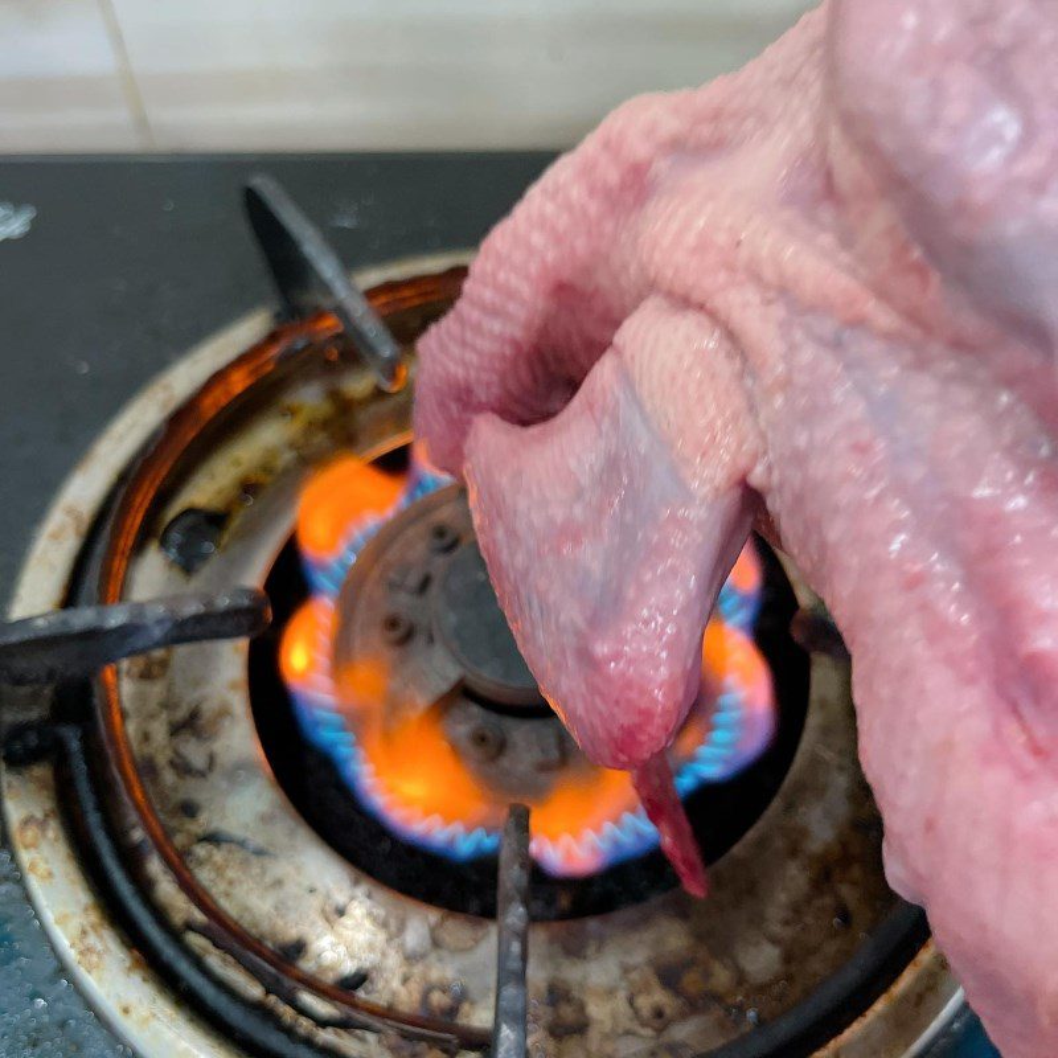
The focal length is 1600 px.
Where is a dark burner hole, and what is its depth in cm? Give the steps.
Pixel: (480, 877)
Edges: (278, 778), (782, 778)
Apparent span = 782 - 278 = 504 px
Actual span ≈ 11.5 cm
Depth = focal length × actual span / apparent span = 1600 × 11.5 / 504 = 36.5 cm
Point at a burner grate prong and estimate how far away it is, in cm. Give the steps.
Pixel: (318, 277)
Edges: (246, 187), (400, 385)
Apparent span = √((400 - 246)² + (385 - 187)²) = 251 px
Actual span ≈ 6.2 cm
Depth = focal length × actual span / apparent span = 1600 × 6.2 / 251 = 39.5 cm
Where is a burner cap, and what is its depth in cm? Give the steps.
Pixel: (482, 632)
Edges: (450, 560), (513, 706)
Apparent span = √((513 - 450)² + (706 - 560)²) = 159 px
Actual span ≈ 3.7 cm
Depth = focal length × actual span / apparent span = 1600 × 3.7 / 159 = 37.2 cm
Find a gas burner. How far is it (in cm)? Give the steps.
Pixel: (471, 680)
Edges: (277, 585), (757, 799)
Apparent span = √((757 - 277)² + (799 - 585)²) = 526 px
Actual span ≈ 12.3 cm
Depth = focal length × actual span / apparent span = 1600 × 12.3 / 526 = 37.4 cm
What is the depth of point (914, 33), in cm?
26.2
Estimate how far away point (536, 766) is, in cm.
36.9
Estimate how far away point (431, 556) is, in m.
0.393
